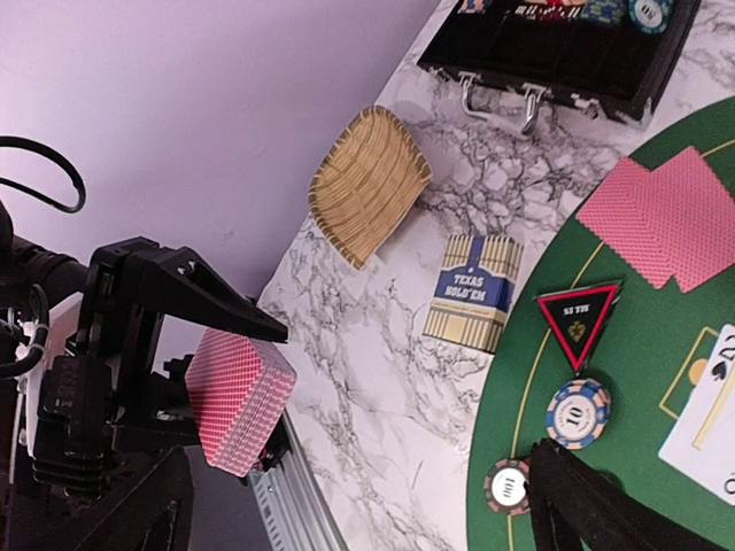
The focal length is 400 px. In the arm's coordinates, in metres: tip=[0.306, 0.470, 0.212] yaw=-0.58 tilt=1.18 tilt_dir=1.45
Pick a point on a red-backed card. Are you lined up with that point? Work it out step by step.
Red-backed card: pixel (685, 200)
Spot straight below the gripper: (583, 454)
Error right in the picture ≈ 0.118 m
Error up in the picture ≈ 0.138 m
Picture right, in the arm's axes = (cos(yaw), sin(yaw)) = (cos(-0.58), sin(-0.58)) = (0.836, -0.548)
Picture up, in the arm's axes = (-sin(yaw), cos(yaw)) = (0.548, 0.836)
Move = error right · picture right + error up · picture up = 0.118 · (0.836, -0.548) + 0.138 · (0.548, 0.836) = (0.174, 0.051) m
New position = tip + move = (0.306, 0.470) + (0.174, 0.051) = (0.480, 0.521) m
Length of the move = √(0.174² + 0.051²) = 0.181 m
Lined up (within 0.02 m)? 0.181 ≥ 0.02, so no
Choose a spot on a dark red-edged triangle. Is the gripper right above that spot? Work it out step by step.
Dark red-edged triangle: pixel (578, 312)
Spot straight below the gripper: (583, 454)
Error right in the picture ≈ 0.018 m
Error up in the picture ≈ 0.092 m
Picture right, in the arm's axes = (cos(yaw), sin(yaw)) = (cos(-0.58), sin(-0.58)) = (0.836, -0.548)
Picture up, in the arm's axes = (-sin(yaw), cos(yaw)) = (0.548, 0.836)
Move = error right · picture right + error up · picture up = 0.018 · (0.836, -0.548) + 0.092 · (0.548, 0.836) = (0.065, 0.067) m
New position = tip + move = (0.306, 0.470) + (0.065, 0.067) = (0.371, 0.537) m
Length of the move = √(0.065² + 0.067²) = 0.093 m
Lined up (within 0.02 m)? 0.093 ≥ 0.02, so no
